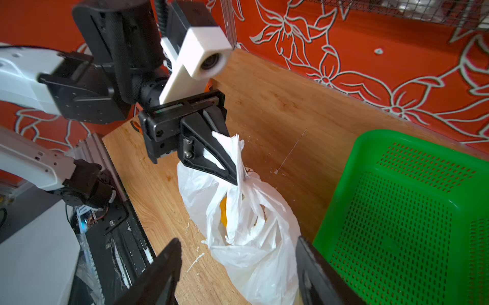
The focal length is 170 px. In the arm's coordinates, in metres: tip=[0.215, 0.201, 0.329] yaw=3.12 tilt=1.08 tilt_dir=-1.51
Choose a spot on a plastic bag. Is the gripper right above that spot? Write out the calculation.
Plastic bag: pixel (252, 246)
Spot straight below the gripper: (254, 261)
Offset right in the image ≈ -0.001 m
Offset up in the image ≈ 0.012 m
Image right, in the arm's axes = (cos(yaw), sin(yaw)) = (cos(3.12), sin(3.12)) = (-1.000, 0.022)
Image up, in the arm's axes = (-sin(yaw), cos(yaw)) = (-0.022, -1.000)
Move = offset right * image right + offset up * image up = -0.001 * (-1.000, 0.022) + 0.012 * (-0.022, -1.000) = (0.001, -0.012) m
New position = tip + move = (0.215, 0.201) + (0.001, -0.012) = (0.216, 0.189) m
Distance to move = sqrt(0.001^2 + (-0.012)^2) = 0.012 m
Lined up (within 0.02 m)? 0.012 < 0.02, so yes
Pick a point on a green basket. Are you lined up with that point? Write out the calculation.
Green basket: pixel (401, 238)
Spot straight below the gripper: (254, 261)
Offset right in the image ≈ 0.278 m
Offset up in the image ≈ 0.049 m
Image right, in the arm's axes = (cos(yaw), sin(yaw)) = (cos(3.12), sin(3.12)) = (-1.000, 0.022)
Image up, in the arm's axes = (-sin(yaw), cos(yaw)) = (-0.022, -1.000)
Move = offset right * image right + offset up * image up = 0.278 * (-1.000, 0.022) + 0.049 * (-0.022, -1.000) = (-0.279, -0.043) m
New position = tip + move = (0.215, 0.201) + (-0.279, -0.043) = (-0.064, 0.158) m
Distance to move = sqrt((-0.279)^2 + (-0.043)^2) = 0.282 m
Lined up (within 0.02 m)? 0.282 >= 0.02, so no
